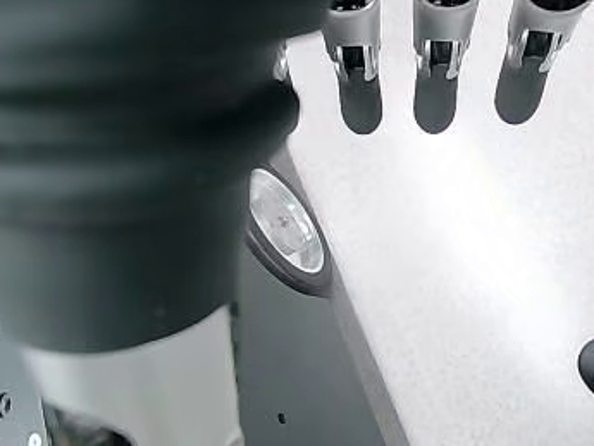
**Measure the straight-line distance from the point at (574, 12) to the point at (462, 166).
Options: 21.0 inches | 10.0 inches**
21.0 inches

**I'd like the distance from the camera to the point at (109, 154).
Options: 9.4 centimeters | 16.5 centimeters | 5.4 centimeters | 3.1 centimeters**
5.4 centimeters

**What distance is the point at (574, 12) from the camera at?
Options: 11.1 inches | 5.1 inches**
5.1 inches

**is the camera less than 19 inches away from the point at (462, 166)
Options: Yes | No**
No

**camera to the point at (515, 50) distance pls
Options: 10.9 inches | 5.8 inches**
5.8 inches

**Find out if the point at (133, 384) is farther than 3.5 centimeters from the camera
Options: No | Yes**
Yes

